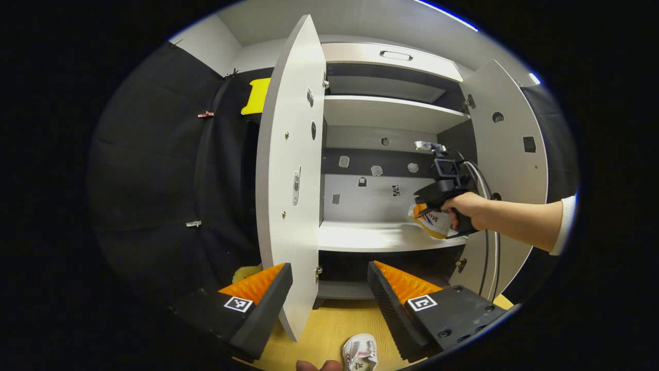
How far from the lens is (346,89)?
59.4cm

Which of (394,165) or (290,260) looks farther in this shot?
(394,165)

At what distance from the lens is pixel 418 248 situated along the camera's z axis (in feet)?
1.205

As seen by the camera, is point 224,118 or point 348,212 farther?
point 224,118

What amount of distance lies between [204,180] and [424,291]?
3.485ft

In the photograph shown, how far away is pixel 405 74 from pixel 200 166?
1.124m

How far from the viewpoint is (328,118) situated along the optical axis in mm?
563

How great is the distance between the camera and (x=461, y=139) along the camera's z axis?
1.398 feet

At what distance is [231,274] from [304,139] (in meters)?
1.066

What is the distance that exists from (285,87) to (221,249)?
1.041 metres

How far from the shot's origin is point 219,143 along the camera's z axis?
79.7 centimetres

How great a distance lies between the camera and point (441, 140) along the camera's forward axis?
56.4 centimetres

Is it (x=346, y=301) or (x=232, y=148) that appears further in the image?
(x=232, y=148)

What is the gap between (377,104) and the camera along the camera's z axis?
42.5cm

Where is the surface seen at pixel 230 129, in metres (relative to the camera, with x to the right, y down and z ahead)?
(-0.590, -0.391, 0.804)

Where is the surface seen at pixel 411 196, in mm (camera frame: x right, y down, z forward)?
(348, 45, 629)

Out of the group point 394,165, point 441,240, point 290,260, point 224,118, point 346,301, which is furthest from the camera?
point 224,118

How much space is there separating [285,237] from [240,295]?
0.107 meters

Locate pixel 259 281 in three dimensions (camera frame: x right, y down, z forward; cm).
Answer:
(-5.6, 8.6, 10.5)

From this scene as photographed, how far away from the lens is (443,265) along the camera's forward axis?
17.75 inches

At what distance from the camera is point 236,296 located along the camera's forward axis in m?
0.076

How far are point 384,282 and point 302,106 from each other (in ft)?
0.868

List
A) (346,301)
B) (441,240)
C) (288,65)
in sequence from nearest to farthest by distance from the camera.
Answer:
(288,65) < (441,240) < (346,301)
